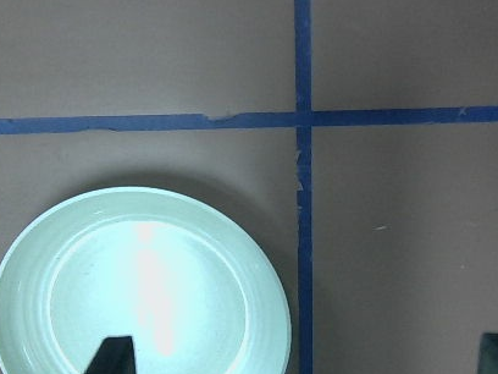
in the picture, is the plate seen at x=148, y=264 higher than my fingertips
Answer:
yes
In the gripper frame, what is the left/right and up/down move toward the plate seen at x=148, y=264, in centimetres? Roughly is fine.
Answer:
left 9, down 4
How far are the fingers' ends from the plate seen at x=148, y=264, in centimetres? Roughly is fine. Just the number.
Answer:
24
